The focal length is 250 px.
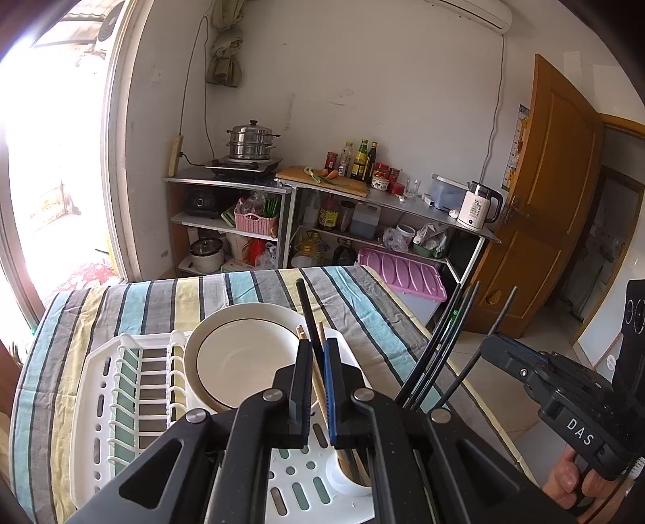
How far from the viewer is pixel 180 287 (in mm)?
405

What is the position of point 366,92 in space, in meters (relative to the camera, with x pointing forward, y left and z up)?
(1.154, -0.285, 1.152)

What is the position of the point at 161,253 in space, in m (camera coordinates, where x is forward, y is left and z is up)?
(1.279, 0.964, 0.174)

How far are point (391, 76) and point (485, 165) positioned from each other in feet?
2.736

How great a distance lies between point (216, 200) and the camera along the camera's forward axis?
4.230ft

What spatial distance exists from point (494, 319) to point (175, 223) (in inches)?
87.76

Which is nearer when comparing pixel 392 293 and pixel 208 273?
pixel 392 293

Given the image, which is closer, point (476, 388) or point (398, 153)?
point (476, 388)

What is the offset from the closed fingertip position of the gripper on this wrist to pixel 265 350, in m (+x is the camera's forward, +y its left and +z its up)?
(0.142, 0.061, -0.043)

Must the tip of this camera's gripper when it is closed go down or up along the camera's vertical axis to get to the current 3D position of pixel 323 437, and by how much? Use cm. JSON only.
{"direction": "down", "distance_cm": 14.3}

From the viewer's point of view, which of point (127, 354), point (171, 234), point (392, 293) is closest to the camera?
point (127, 354)

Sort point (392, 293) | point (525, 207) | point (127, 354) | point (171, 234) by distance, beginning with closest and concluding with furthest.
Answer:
1. point (127, 354)
2. point (392, 293)
3. point (525, 207)
4. point (171, 234)

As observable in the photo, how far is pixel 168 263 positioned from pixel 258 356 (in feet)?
4.770

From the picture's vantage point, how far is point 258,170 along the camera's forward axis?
1.082 metres

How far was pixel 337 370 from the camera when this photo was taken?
94 mm

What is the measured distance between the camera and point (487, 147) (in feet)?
3.855

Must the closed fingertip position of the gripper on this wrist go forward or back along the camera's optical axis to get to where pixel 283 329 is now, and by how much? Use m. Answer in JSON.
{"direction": "forward", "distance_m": 0.149}

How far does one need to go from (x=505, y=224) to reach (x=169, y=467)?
1.561 metres

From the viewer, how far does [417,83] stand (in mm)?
1057

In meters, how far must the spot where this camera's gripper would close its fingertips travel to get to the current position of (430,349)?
0.114

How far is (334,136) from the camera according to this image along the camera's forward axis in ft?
4.374

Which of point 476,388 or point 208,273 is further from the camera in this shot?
point 208,273

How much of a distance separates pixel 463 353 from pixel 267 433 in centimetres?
166.5

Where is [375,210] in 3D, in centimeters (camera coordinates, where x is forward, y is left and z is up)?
(141.2, -33.2, 42.8)

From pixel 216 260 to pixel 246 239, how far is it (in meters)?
0.234

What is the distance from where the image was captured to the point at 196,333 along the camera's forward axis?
9.59 inches

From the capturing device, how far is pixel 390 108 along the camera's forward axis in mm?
1184
